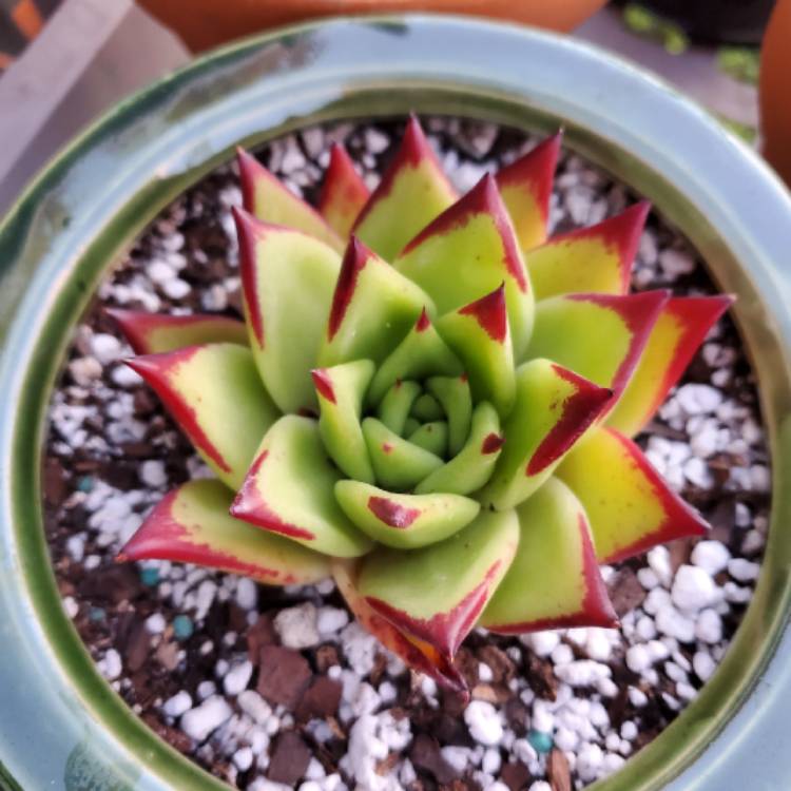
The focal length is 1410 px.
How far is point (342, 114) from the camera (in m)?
0.230
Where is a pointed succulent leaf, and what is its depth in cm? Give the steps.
Pixel: (220, 539)
Opposite edges: (147, 518), (328, 571)
Apparent span = sqrt((328 - 147)**2 + (571 - 518)**2) = 189 px
Actual span ~ 2.5 cm
Distance = focal length * actual span / apparent span = 1410 * 2.5 / 189 = 18.7 cm
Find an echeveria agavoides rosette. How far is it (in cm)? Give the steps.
Pixel: (425, 401)
Opposite edges: (130, 363), (657, 405)
Apparent span = sqrt((657 - 130)**2 + (405 - 363)**2) = 529 px
Actual span ~ 7.2 cm
Distance = focal length * actual span / apparent span = 1410 * 7.2 / 529 = 19.2 cm
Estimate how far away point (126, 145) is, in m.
0.216
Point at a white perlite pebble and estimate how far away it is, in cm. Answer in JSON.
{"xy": [206, 717], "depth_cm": 19.6}
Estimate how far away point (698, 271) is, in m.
0.221
